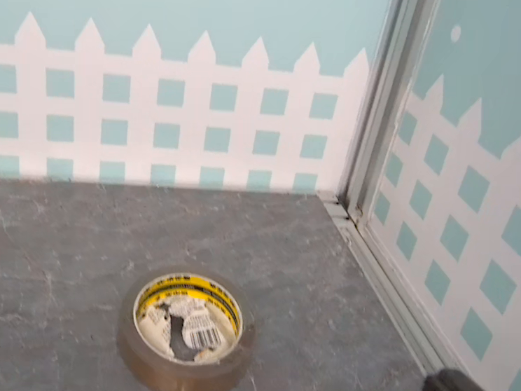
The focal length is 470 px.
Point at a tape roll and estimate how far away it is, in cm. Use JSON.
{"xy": [202, 376], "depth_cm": 30.8}
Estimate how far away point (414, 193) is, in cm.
51.8
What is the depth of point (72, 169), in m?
0.56
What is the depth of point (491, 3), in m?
0.42
